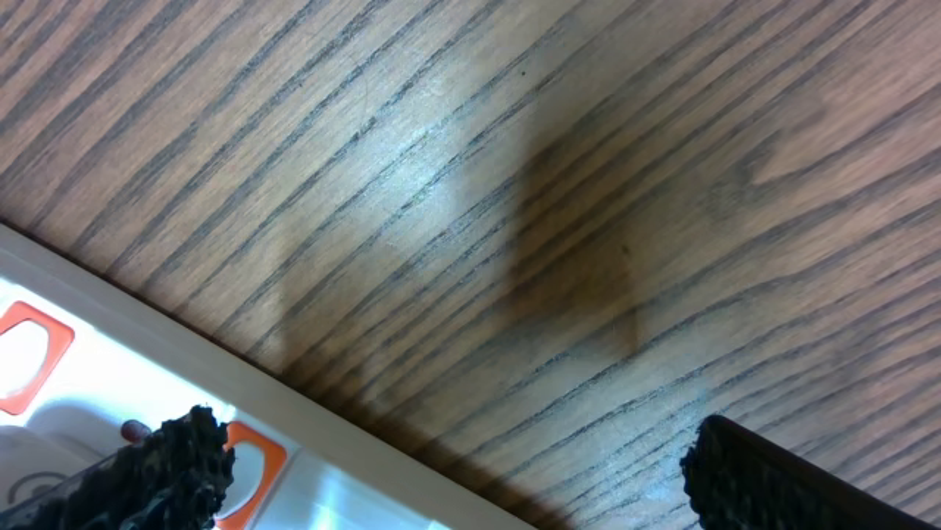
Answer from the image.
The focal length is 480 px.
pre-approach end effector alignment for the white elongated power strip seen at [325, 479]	Left: 0.032m and down: 0.018m
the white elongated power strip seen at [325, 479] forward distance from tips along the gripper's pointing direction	0.005m
